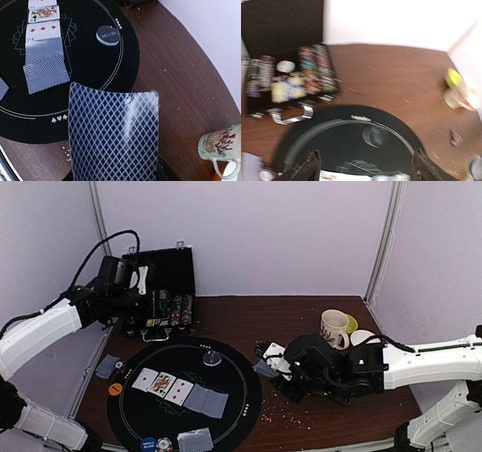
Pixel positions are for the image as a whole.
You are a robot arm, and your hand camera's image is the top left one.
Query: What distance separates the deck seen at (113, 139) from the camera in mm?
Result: 74 mm
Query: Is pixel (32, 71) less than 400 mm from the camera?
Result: yep
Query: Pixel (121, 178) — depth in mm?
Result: 70 mm
